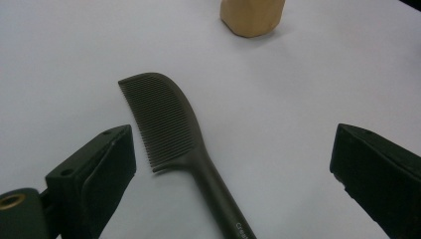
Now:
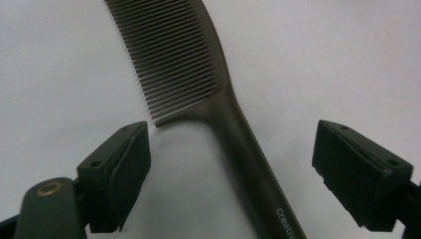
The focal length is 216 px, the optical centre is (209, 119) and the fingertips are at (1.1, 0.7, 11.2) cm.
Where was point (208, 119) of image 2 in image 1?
[188, 167]
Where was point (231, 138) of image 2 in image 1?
[203, 177]
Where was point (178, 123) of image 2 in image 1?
[169, 172]
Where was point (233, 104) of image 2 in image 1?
[205, 156]
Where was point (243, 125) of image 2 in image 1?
[213, 170]
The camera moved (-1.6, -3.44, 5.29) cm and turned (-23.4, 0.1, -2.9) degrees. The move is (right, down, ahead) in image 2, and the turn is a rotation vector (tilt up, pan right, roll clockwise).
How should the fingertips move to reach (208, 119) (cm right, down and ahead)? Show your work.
Match in image 1: (188, 167)
Lens distortion: small
Without the rotation = (188, 167) rotated by (23.4, -0.1, 2.9) degrees = (188, 76)
Disparity in y = 76 - 119 = -43 px
Pixels from centre = 76 - 119 = -43 px
Depth = (focal length * move down - pixels from centre * move ahead) / disparity = (216 * (-3.44) - (-43) * 5.29) / (-43) = (-743.04 - (-227.47)) / (-43) = -515.57 / (-43) = 12.0 cm
Right of the camera = (x - centre x) * depth / focal length = (208 - 209) * 12.0 / 216 = -0.1 cm
Down from the camera = (y - centre y) * depth / focal length = (119 - 119) * 12.0 / 216 = 0.0 cm
Offset = (right, down, depth) - fingertips = (-0.1, 0.0, 12.0) - (1.1, 0.7, 11.2) = (-1.2, -0.7, 0.8) cm
Between the fingers? maybe
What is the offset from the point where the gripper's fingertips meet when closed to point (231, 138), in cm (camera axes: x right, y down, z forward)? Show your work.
Match in image 1: (203, 177)
Lens distortion: small
Without the rotation = (203, 177) rotated by (23.4, -0.1, 2.9) degrees = (202, 87)
Disparity in y = 87 - 138 = -51 px
Pixels from centre = 87 - 119 = -32 px
Depth = (focal length * move down - pixels from centre * move ahead) / disparity = (216 * (-3.44) - (-32) * 5.29) / (-51) = (-743.04 - (-169.28)) / (-51) = -573.76 / (-51) = 11.3 cm
Right of the camera = (x - centre x) * depth / focal length = (231 - 209) * 11.3 / 216 = 1.2 cm
Down from the camera = (y - centre y) * depth / focal length = (138 - 119) * 11.3 / 216 = 1.0 cm
Offset = (right, down, depth) - fingertips = (1.2, 1.0, 11.3) - (1.1, 0.7, 11.2) = (0.1, 0.3, 0.1) cm
Between the fingers? yes
